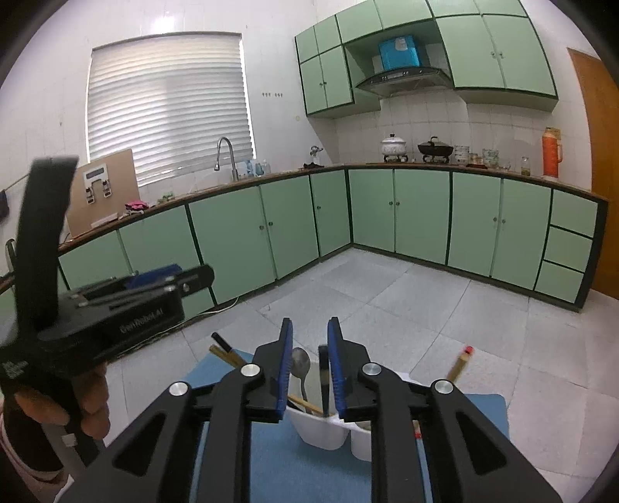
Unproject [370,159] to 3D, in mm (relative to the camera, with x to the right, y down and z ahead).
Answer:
(660, -1120, 2327)

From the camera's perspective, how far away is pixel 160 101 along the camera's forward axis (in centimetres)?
126.6

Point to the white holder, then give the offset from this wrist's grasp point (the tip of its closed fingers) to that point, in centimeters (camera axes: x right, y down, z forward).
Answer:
(321,430), offset (1.2, 14.4, 8.3)

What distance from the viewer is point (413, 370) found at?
0.894 meters

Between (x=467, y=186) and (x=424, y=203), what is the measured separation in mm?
370

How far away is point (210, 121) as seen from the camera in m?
1.596

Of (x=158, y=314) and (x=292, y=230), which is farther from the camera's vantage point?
(x=292, y=230)

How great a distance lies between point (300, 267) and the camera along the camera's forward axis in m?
1.864

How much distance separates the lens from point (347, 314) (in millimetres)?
1342

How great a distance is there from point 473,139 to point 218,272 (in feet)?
7.362

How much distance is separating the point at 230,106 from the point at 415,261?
6.774ft

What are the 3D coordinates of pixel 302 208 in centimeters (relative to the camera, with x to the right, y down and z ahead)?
(-5.3, -41.2, 175.1)

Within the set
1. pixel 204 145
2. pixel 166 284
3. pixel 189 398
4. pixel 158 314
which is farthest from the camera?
pixel 204 145

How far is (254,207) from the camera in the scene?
4.847 ft

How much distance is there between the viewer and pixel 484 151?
3.684 feet

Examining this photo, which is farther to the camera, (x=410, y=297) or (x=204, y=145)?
(x=204, y=145)

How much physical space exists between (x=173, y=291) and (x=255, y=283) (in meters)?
1.556

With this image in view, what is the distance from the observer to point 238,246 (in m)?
1.482
